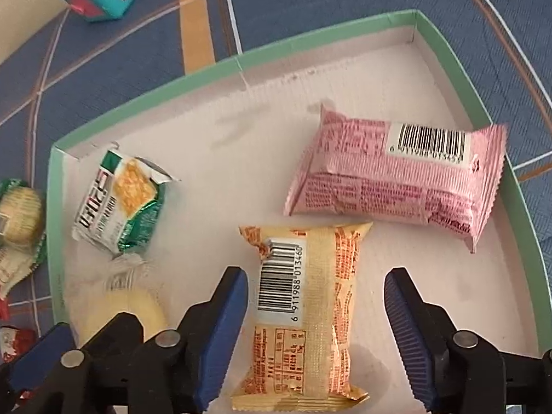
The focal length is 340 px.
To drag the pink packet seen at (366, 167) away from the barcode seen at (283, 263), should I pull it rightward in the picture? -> Yes
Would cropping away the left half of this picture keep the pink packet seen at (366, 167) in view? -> Yes
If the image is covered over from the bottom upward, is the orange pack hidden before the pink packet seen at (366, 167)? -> Yes
